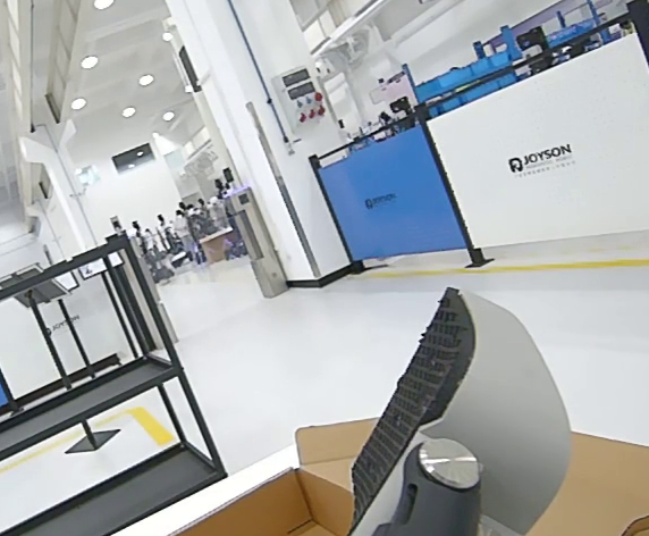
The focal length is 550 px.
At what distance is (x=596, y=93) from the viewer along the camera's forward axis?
126.96 inches

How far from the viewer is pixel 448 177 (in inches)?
159.32

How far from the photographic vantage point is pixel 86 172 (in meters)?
5.384

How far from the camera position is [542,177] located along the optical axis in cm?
359.3

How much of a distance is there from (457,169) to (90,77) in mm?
3849

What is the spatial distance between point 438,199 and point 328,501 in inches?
144.95

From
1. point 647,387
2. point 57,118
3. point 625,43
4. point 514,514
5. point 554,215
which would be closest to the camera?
point 514,514

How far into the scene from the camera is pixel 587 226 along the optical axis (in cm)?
351.4

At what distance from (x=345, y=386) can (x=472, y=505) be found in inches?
105.15

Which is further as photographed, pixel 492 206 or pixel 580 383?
pixel 492 206

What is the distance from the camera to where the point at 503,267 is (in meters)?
3.797

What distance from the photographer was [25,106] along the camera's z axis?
5013mm

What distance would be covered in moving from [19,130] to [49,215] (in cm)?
97.9

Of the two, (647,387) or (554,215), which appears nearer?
(647,387)

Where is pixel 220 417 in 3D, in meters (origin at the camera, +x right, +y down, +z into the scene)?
(-0.532, 0.783, 2.770)

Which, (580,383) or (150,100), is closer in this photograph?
(580,383)

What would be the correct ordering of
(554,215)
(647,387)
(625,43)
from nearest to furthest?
1. (647,387)
2. (625,43)
3. (554,215)

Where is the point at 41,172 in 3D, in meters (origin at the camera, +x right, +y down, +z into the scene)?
(-2.987, -1.008, 5.379)

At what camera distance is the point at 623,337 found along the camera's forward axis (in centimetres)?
239.8

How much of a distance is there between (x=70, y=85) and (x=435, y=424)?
6009 mm

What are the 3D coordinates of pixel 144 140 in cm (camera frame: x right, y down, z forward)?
(-198.3, -138.9, 589.6)

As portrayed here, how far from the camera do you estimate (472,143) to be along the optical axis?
150.85 inches

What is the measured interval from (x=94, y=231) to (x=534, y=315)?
4.052 meters
